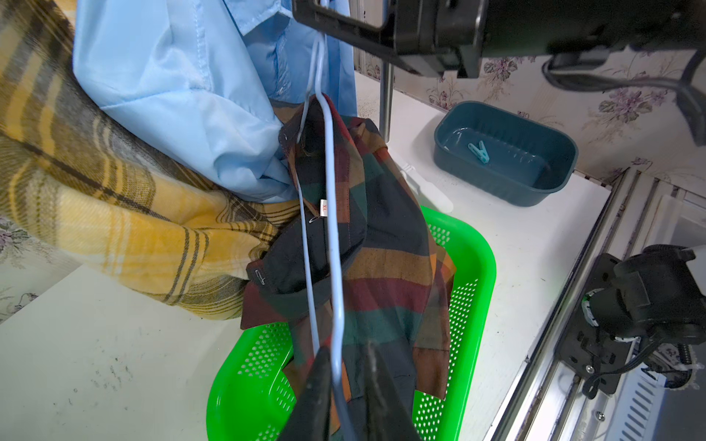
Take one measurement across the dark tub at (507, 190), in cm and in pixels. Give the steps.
True size ≈ 17.5 cm
Edges: (488, 192), (518, 115)
Size in pixels = √((518 - 488)² + (192 - 115)²) = 83 px
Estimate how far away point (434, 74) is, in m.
0.127
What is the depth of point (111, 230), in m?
0.129
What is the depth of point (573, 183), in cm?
49.9
